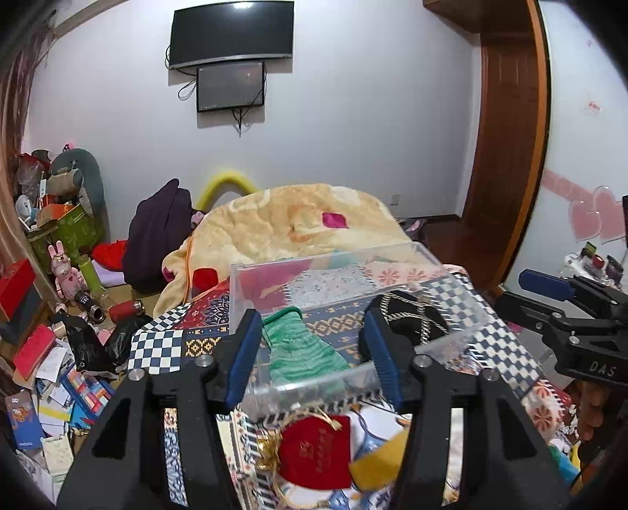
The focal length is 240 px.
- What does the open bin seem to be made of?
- It seems to be made of clear plastic.
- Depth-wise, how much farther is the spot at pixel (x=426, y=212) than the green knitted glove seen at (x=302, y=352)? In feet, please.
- 6.1 ft
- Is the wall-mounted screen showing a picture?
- No, the screen is dark.
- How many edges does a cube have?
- A cube has 12 edges.
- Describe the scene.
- A cluttered room is seen past dark gripper jaws with blue parts. A clear plastic bin holding a green knitted item and a black item with beads sits on patterned fabric, with a pale yellow blanket behind it. A screen hangs on the white wall, a doorway is on the right, and books, papers and toys are piled on the left.
